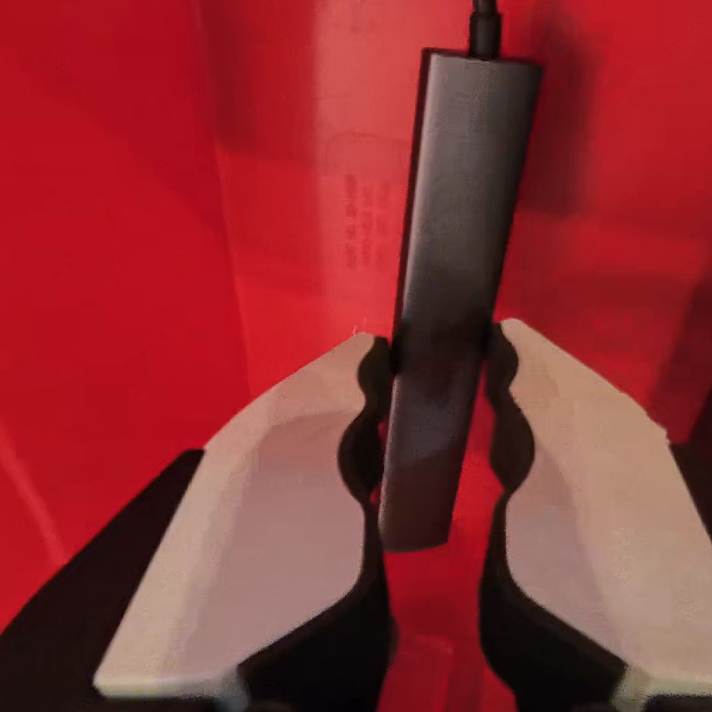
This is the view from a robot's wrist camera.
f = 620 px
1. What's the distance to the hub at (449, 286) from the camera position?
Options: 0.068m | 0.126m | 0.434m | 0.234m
0.126m
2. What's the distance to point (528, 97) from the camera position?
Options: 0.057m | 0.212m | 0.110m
0.110m
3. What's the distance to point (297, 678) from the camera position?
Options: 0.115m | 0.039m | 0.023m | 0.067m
0.067m
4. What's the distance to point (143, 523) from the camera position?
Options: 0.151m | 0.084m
0.084m
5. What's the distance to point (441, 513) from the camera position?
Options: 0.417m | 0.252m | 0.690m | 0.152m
0.152m
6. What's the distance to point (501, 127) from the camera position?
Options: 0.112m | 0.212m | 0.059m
0.112m
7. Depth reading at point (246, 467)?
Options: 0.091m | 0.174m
0.091m
